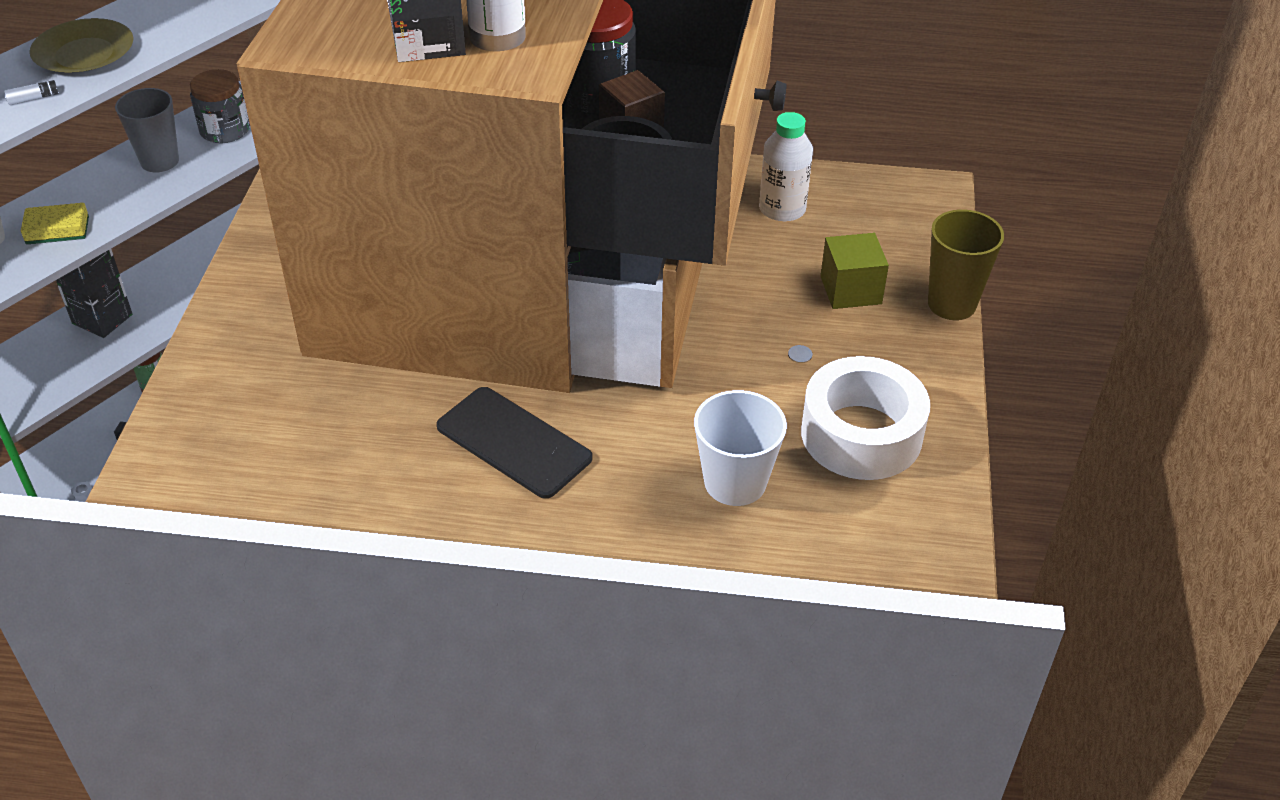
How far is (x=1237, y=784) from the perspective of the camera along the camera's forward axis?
2.144 m

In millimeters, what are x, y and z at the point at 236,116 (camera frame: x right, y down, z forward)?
(-673, -473, 2393)

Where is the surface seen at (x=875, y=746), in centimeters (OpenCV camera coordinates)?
(18.9, 27.8, 115.1)

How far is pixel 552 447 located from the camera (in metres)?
1.339

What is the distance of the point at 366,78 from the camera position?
1184 millimetres

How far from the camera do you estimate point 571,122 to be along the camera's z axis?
4.651 ft

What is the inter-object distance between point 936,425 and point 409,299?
515mm

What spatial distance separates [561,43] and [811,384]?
1.270 ft

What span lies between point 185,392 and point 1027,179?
2.265 m

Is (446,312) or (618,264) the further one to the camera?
(618,264)

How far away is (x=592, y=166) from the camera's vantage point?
48.07 inches

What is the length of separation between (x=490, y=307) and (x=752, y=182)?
1.426 ft

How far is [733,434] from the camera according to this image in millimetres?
1319

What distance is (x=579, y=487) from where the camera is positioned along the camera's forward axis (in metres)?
1.315

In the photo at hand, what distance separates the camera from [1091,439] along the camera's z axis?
1915 millimetres

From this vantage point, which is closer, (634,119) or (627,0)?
(634,119)

